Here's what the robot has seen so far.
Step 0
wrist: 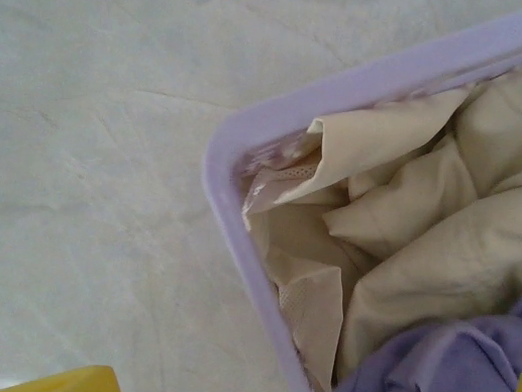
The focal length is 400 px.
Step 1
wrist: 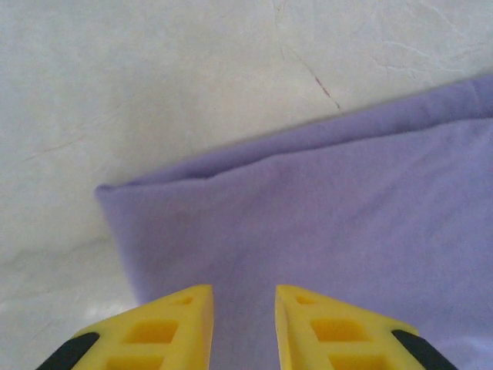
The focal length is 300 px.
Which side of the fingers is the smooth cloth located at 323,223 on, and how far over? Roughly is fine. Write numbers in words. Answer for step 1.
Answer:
Four centimetres right.
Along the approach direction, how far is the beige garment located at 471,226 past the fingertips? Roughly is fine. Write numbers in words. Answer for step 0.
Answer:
Six centimetres.
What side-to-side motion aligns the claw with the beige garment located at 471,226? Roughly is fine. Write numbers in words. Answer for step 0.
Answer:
Six centimetres right.
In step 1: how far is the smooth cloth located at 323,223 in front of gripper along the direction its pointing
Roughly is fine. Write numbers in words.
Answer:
Five centimetres.
